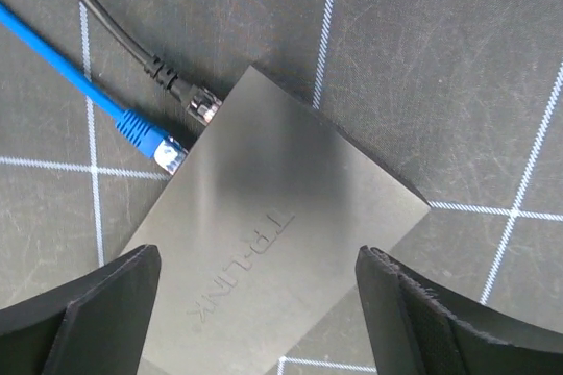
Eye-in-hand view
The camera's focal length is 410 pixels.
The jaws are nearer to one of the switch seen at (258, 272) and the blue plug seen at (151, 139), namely the switch.
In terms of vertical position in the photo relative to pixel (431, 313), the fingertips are further up.
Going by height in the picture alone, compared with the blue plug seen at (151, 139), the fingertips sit lower.
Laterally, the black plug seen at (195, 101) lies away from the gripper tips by 27 mm left.
